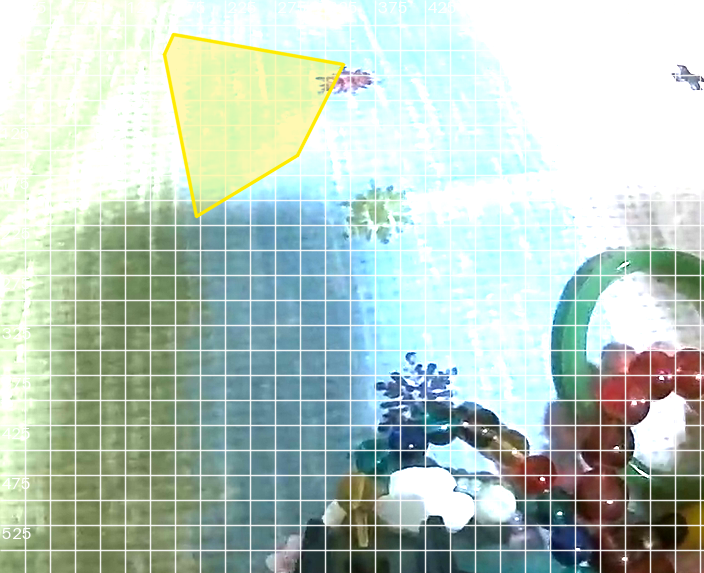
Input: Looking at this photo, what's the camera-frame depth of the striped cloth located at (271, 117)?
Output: 184 mm
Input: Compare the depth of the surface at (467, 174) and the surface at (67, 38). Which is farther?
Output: the surface at (67, 38)
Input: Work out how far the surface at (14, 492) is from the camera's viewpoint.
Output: 119 mm
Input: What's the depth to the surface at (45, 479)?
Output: 122 mm
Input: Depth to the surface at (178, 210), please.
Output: 166 mm
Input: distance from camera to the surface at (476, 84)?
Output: 193 mm
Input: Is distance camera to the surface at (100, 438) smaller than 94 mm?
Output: no
